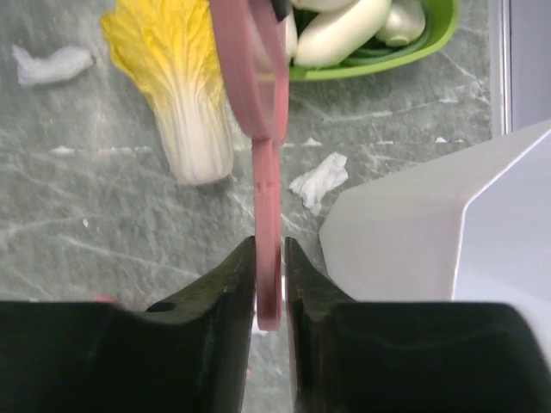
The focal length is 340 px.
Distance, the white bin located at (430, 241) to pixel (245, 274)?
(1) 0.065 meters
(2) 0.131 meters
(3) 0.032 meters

2

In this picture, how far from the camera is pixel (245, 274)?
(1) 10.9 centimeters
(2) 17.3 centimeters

1

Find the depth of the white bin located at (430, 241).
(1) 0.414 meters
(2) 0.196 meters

2

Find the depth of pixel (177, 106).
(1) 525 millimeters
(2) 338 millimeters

2

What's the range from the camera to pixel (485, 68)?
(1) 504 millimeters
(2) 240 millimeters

1

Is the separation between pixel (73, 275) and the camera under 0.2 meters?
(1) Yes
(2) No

2

